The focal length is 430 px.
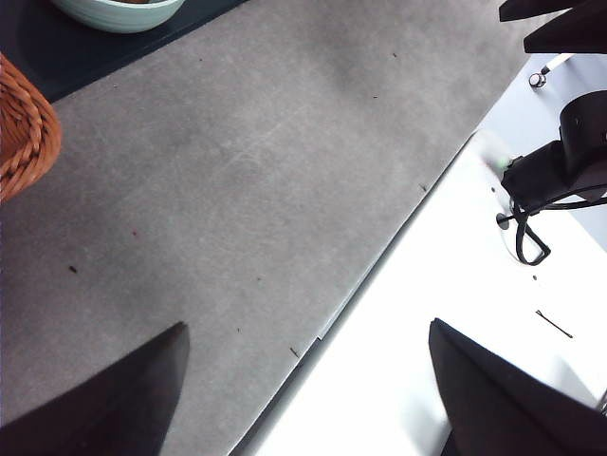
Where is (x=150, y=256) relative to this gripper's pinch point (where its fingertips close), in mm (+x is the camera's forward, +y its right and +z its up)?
(169, -110, 11)

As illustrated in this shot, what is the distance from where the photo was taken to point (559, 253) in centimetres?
50.7

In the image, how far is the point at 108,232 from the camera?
0.933 ft

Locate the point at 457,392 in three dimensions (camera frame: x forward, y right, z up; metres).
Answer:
(0.102, 0.034, -0.039)

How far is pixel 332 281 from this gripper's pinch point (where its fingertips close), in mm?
231

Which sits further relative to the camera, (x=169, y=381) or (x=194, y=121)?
(x=194, y=121)

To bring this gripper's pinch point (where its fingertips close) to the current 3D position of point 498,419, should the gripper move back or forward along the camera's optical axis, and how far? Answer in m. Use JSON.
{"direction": "back", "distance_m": 0.039}

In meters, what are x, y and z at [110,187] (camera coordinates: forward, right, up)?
(0.294, -0.136, 0.028)

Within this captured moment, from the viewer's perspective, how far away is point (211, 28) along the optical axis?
377 millimetres

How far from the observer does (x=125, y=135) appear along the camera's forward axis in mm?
311

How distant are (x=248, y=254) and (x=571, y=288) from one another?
1.279ft

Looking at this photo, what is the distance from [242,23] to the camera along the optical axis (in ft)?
1.297

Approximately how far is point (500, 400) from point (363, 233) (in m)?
0.303

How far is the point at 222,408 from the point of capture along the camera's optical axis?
0.283m

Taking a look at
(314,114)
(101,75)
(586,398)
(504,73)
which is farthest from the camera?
(504,73)

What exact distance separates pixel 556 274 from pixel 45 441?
53.2 cm

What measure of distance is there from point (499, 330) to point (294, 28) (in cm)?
35.7

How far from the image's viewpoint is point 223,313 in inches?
11.93

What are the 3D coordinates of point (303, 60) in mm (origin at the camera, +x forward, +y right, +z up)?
(417, -7, 162)

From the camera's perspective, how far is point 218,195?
0.330 metres

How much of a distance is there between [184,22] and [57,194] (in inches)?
7.15

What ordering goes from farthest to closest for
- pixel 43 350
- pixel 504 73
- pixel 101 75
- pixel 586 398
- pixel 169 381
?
pixel 504 73, pixel 586 398, pixel 101 75, pixel 43 350, pixel 169 381

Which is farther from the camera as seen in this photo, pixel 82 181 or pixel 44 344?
pixel 82 181

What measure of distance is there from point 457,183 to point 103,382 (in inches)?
17.02

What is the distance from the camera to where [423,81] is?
1.618ft

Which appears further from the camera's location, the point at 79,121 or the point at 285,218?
the point at 285,218

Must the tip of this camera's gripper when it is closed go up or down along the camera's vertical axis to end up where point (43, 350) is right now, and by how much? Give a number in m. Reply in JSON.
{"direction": "down", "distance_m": 0.040}
